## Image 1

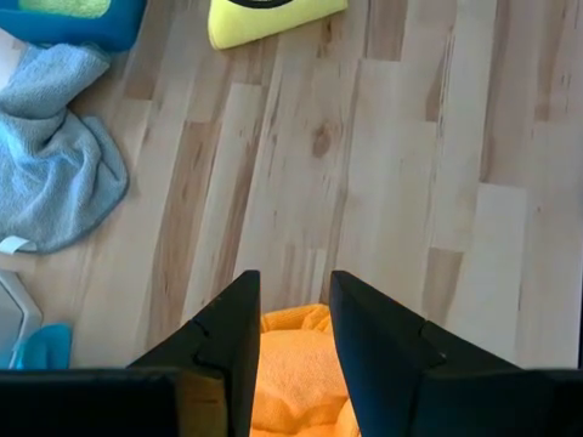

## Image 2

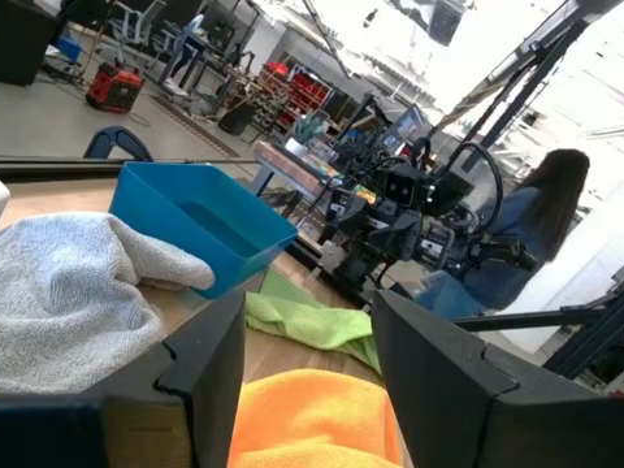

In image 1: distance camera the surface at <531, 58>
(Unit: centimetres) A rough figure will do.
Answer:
40
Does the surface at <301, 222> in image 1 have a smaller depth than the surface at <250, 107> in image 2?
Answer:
Yes
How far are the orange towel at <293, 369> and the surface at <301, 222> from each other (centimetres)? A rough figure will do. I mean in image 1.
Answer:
14
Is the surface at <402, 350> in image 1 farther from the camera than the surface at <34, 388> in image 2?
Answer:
No
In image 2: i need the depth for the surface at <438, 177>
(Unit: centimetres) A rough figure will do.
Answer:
63
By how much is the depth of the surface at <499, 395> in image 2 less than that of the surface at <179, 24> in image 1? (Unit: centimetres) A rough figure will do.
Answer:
39
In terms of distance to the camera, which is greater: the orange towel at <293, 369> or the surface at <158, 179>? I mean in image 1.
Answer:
surface at <158, 179>
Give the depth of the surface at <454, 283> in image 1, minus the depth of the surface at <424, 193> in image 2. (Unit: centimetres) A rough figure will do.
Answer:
-26
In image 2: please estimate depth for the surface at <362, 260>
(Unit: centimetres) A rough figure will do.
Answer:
76
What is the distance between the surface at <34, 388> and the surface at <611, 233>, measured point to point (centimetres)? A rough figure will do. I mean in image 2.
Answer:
446
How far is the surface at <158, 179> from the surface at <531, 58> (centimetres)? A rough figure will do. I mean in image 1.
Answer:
40
